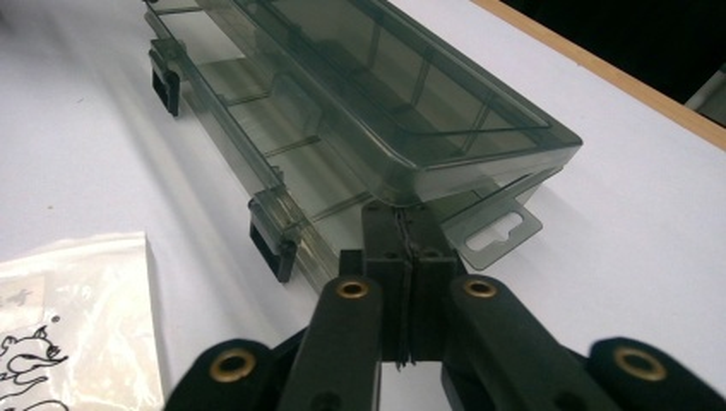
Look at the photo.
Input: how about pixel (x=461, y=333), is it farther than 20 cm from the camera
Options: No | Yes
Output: No
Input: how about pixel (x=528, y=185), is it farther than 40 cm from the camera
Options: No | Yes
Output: No
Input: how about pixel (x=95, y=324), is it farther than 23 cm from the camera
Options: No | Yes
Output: No
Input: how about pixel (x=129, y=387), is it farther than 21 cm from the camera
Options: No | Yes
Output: No
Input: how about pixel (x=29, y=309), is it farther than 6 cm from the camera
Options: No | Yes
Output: Yes
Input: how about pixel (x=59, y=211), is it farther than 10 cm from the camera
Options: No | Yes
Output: Yes
